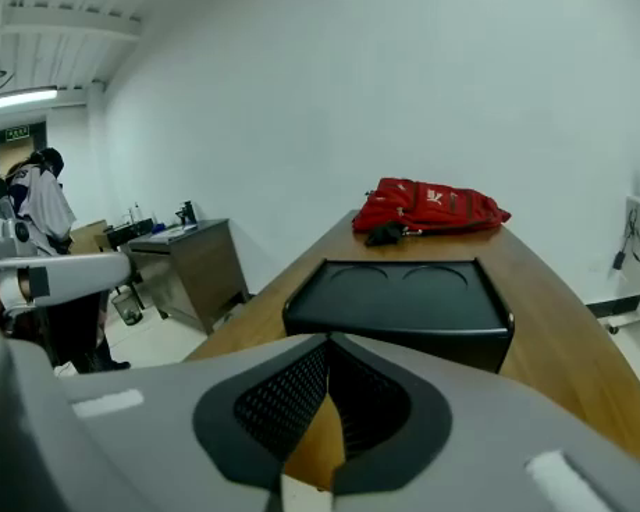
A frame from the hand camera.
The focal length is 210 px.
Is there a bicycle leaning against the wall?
No, there isn't.
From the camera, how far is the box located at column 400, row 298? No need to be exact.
9 inches
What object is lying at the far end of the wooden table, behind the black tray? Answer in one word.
Bag
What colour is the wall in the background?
The wall is white.
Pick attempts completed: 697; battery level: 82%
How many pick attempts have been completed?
697 pick attempts have been completed.
